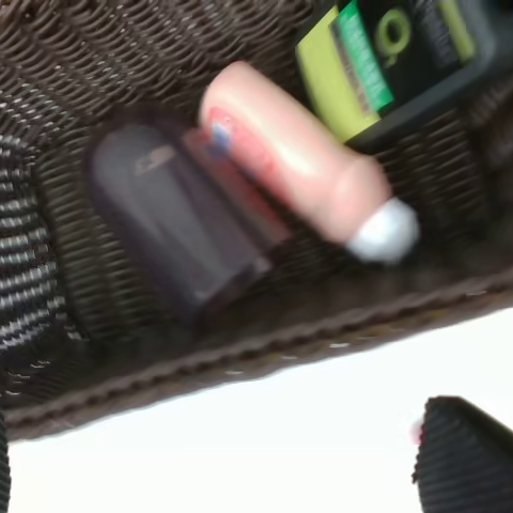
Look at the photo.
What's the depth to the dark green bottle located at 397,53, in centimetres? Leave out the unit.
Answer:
24.8
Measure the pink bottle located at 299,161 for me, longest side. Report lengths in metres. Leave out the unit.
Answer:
0.121
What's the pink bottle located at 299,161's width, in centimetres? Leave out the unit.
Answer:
3.7
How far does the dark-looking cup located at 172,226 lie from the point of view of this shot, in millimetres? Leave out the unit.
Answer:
310
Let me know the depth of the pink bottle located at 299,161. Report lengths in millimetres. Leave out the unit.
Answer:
290
